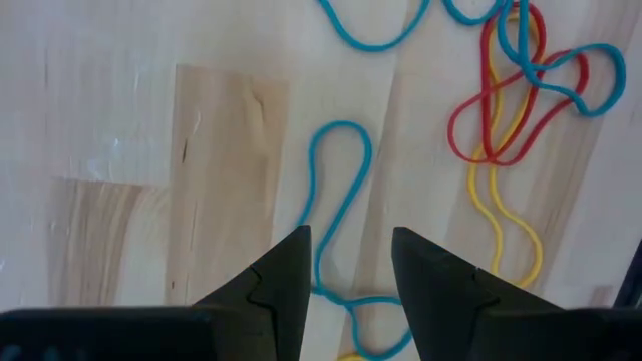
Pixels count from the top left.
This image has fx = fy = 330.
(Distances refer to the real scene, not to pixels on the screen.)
The distance from point (185, 20) to point (618, 27) is 7.9 inches.
For point (120, 199) versus point (591, 193), closer to the camera is point (120, 199).
distance from point (591, 193) to point (120, 199) is roughly 9.5 inches
Measured from the camera, point (618, 27) is 6.2 inches away.
